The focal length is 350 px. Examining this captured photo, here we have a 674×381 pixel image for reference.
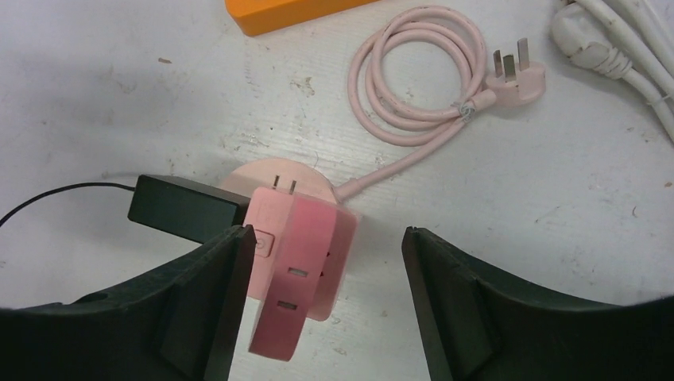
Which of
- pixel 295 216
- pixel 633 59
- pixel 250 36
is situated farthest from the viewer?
pixel 250 36

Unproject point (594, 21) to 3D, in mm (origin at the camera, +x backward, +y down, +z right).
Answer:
(-215, -106, 164)

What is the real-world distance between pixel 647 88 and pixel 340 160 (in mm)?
209

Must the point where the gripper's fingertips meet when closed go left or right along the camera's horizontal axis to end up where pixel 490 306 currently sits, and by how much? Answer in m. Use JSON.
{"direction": "right", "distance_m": 0.035}

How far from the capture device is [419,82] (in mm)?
263

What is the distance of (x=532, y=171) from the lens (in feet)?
0.823

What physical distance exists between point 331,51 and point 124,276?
25.4 cm

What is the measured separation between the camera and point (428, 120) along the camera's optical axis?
0.842ft

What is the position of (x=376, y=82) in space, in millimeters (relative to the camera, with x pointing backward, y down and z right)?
(-261, -81, 32)

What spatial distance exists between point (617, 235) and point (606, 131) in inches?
2.95

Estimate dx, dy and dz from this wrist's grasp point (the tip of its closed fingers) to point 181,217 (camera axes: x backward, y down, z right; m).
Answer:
(-0.057, -0.001, -0.089)

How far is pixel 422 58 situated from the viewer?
263 millimetres

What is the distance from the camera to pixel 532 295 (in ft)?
0.236

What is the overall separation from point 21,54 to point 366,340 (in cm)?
39.0

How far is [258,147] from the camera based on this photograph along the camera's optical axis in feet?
0.909

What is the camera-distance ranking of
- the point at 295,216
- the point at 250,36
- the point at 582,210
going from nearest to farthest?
the point at 295,216
the point at 582,210
the point at 250,36

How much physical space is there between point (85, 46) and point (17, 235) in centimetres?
17.8

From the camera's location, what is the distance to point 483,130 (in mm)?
256

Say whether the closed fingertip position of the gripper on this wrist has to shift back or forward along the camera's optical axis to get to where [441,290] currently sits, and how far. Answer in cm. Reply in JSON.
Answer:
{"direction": "back", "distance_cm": 5.0}

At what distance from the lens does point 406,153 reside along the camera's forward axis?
0.866 feet

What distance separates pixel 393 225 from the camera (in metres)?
0.262

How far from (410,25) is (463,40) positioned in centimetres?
4.2

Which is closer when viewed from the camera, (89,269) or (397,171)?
(397,171)

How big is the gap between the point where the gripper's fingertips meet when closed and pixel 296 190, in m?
0.102

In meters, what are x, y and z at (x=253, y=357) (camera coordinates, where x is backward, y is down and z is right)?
(-0.273, 0.133, -0.065)

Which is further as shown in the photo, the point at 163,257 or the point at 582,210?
the point at 163,257

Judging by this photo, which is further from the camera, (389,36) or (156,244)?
(156,244)
